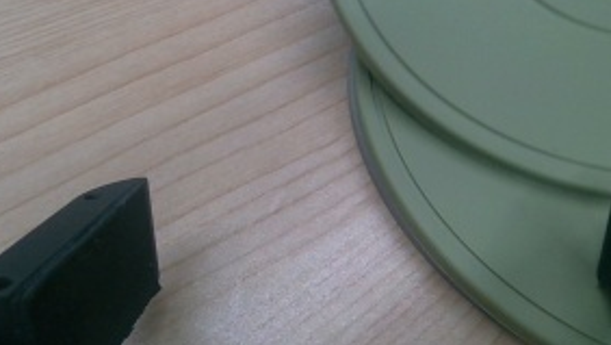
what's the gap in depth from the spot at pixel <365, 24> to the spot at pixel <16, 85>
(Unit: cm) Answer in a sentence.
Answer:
Along the optical axis, the spot at pixel <16, 85> lies beyond the spot at pixel <365, 24> by 3.1 centimetres.
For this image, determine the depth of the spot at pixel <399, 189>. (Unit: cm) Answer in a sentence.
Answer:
From where the picture was taken, the spot at pixel <399, 189> is about 10.6 centimetres away.
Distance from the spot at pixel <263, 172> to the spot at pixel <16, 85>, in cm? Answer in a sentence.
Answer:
The distance separating the spot at pixel <16, 85> and the spot at pixel <263, 172> is roughly 7.5 centimetres.
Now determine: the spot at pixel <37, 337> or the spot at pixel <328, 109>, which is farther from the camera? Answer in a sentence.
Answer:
Between the spot at pixel <37, 337> and the spot at pixel <328, 109>, the object deeper in the scene is the spot at pixel <328, 109>.
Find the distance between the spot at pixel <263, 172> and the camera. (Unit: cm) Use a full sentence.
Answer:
The distance from the camera to the spot at pixel <263, 172> comes out to 12.0 centimetres.
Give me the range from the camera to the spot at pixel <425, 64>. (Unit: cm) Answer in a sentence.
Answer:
In camera coordinates, the spot at pixel <425, 64> has a depth of 10.2 centimetres.
